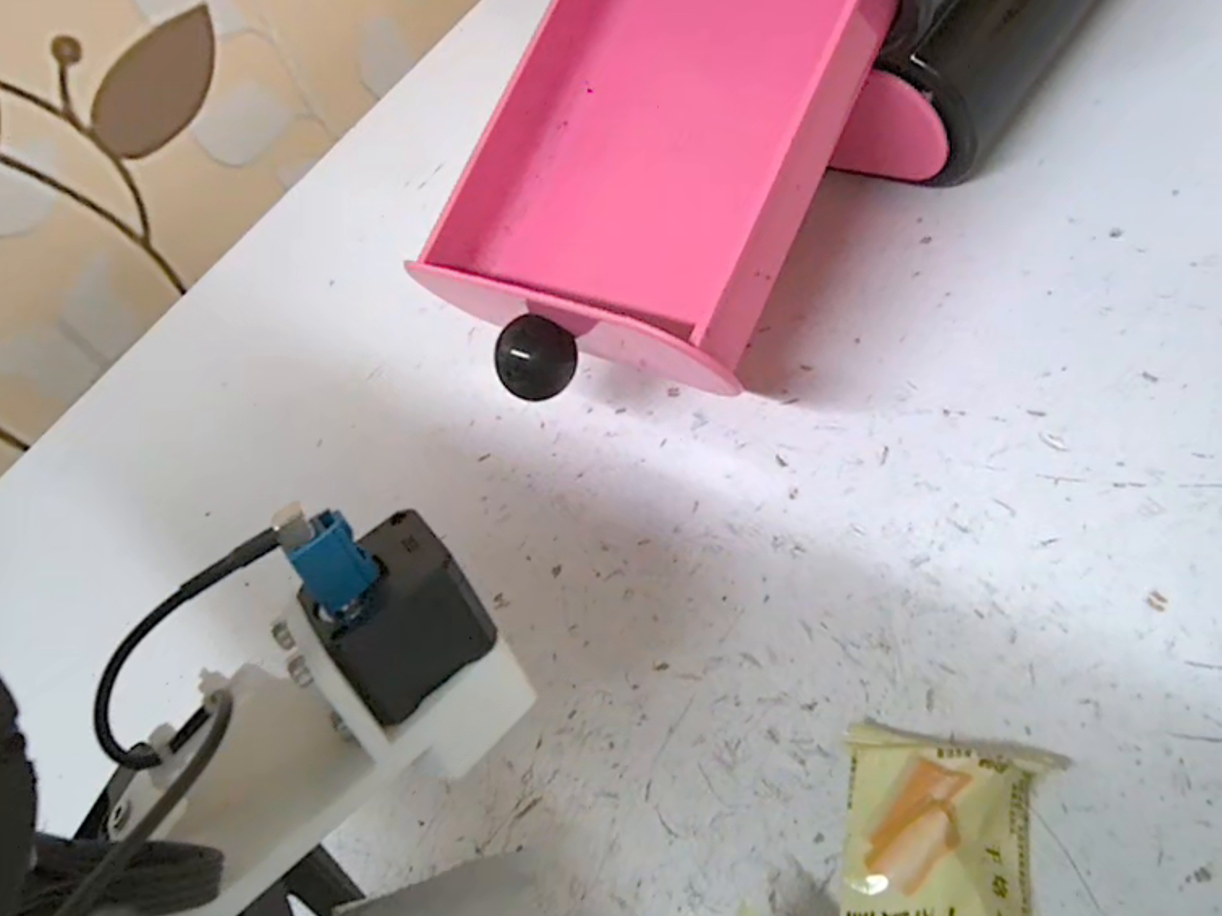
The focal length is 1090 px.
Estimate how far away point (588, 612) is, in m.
0.376
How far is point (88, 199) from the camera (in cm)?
71.0
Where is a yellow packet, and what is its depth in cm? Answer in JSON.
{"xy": [934, 834], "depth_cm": 25.6}
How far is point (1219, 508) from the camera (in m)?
0.300
